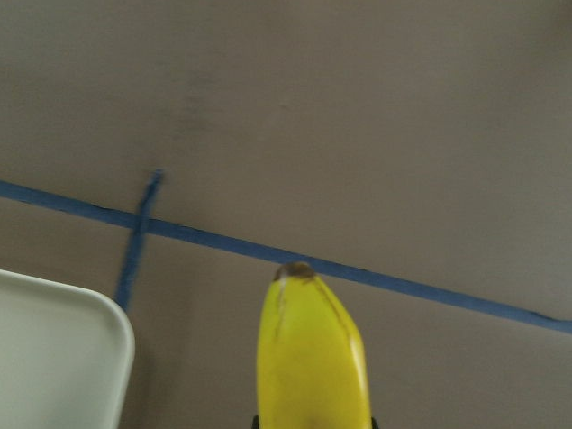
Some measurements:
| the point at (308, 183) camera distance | 29.7 centimeters |
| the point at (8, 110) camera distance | 28.0 centimeters |
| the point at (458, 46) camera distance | 33.7 centimeters |
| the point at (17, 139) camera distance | 27.7 centimeters |
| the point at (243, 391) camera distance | 26.3 centimeters |
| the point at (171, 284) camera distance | 27.0 centimeters |
